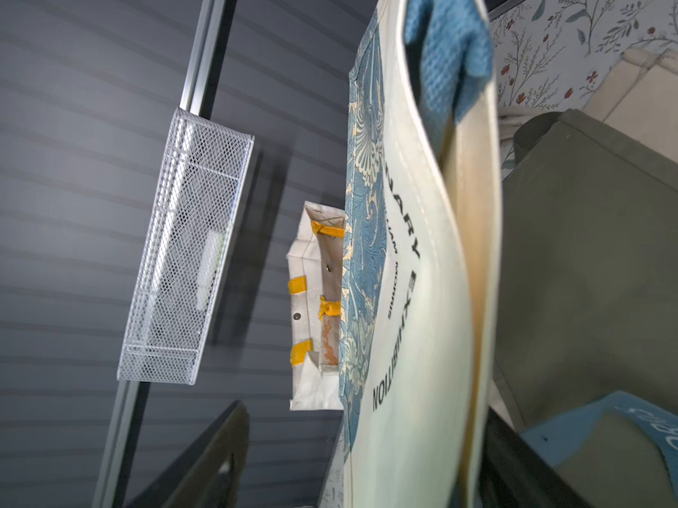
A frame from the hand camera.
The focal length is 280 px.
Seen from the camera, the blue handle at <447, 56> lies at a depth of 6.5 centimetres.
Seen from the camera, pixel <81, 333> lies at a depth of 51.3 centimetres.
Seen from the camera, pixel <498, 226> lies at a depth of 6.2 centimetres.
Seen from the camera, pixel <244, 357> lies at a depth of 62.2 centimetres.
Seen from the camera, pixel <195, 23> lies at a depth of 48.4 centimetres.
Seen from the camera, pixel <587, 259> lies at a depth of 25.0 centimetres.
